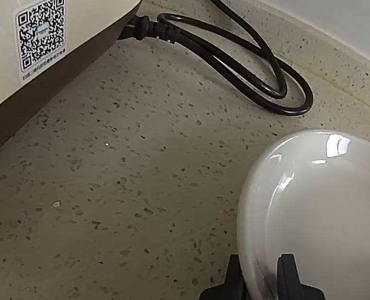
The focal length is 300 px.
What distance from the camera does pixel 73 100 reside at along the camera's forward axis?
173 millimetres

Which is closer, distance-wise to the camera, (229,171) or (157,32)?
(229,171)

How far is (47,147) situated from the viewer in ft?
0.483

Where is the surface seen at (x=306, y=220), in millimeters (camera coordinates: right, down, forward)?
(62, 36, 141)

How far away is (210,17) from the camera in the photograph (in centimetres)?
26.6

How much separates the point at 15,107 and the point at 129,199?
69mm

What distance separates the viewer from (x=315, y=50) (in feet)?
0.811

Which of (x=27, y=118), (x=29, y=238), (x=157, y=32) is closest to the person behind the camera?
(x=29, y=238)

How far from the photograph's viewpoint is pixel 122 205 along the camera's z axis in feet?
0.444

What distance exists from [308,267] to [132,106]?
0.133 metres

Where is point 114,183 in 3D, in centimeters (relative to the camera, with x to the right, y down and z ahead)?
(-3.5, 1.6, 14.2)

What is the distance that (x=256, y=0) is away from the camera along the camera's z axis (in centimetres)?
25.0

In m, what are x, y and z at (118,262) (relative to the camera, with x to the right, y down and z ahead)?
(-0.030, 0.046, 0.117)

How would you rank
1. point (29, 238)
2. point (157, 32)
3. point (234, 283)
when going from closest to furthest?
point (234, 283)
point (29, 238)
point (157, 32)

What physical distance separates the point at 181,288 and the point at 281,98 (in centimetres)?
15.5

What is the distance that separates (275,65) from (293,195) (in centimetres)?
13.4

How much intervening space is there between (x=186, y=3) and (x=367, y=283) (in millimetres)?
276

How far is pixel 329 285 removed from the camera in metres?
0.121

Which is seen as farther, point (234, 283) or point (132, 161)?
point (132, 161)

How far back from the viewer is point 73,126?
0.160 metres

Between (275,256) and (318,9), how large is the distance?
0.222m

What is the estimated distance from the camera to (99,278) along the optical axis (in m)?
0.111

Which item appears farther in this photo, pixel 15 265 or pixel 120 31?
pixel 120 31
